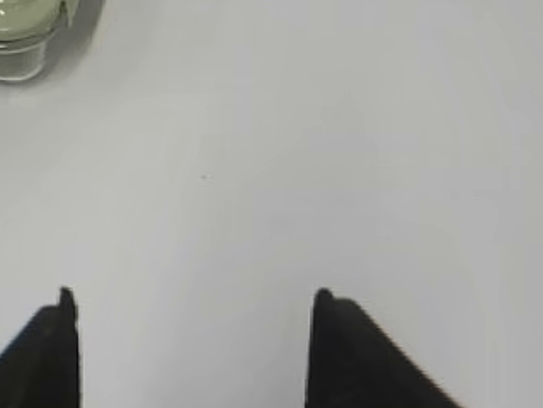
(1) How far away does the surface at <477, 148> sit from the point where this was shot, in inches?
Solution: 17.2in
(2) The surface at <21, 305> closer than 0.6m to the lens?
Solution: yep
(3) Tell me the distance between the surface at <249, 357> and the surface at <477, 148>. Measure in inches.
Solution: 6.6in
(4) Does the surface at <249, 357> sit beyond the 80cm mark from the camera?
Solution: nope
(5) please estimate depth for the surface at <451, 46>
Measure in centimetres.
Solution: 47.2cm
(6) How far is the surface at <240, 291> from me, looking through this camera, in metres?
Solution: 0.372m
